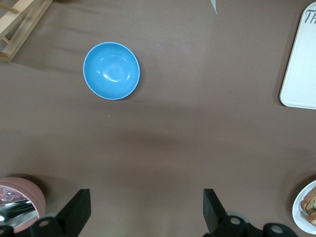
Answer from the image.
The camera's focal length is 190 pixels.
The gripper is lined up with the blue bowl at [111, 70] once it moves 11.4 centimetres to the left and 16.1 centimetres up.
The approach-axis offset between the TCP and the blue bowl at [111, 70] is 34.2 centimetres.
